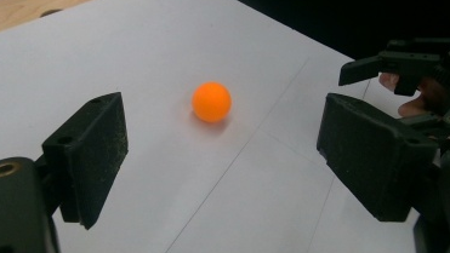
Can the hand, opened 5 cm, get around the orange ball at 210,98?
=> yes
